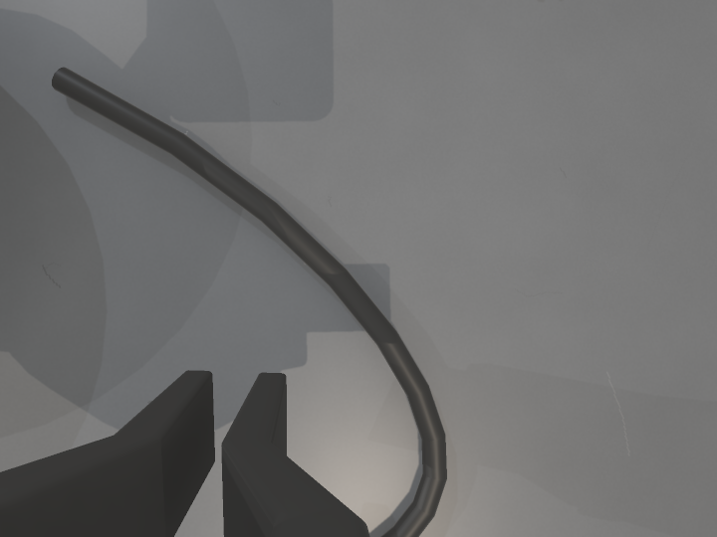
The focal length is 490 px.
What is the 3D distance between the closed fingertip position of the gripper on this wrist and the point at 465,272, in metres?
0.072

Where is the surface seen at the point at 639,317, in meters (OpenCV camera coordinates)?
(0.080, 0.014, 0.139)

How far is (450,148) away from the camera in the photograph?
0.138 m

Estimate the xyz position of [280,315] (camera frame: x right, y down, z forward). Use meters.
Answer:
(-0.021, 0.013, 0.130)

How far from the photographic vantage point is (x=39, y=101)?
0.421 ft

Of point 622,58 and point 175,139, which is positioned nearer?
point 175,139

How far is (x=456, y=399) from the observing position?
133mm

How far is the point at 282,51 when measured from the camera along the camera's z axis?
0.135m

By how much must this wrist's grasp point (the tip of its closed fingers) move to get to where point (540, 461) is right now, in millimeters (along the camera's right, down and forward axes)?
(75, 22, 33)

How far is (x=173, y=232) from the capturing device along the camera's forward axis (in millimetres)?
129

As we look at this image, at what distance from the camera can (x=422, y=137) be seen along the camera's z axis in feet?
0.450

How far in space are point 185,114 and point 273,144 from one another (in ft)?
0.081

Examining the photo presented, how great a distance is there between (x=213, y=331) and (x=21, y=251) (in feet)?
0.173

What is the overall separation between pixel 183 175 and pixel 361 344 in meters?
0.066

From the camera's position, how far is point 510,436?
0.439ft

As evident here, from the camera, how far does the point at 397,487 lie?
5.12 inches

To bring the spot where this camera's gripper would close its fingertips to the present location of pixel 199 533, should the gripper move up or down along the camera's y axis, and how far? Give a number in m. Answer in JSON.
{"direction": "down", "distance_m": 0.036}

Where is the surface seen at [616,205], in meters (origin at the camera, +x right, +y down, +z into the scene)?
(0.075, -0.018, 0.141)

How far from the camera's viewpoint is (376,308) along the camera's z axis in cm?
12.8

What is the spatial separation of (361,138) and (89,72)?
75mm

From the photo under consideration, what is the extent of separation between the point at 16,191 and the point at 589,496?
6.81 inches

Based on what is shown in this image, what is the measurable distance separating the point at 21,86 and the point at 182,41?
0.142ft

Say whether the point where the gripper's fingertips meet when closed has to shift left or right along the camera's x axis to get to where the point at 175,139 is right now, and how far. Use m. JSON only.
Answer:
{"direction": "left", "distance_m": 0.021}
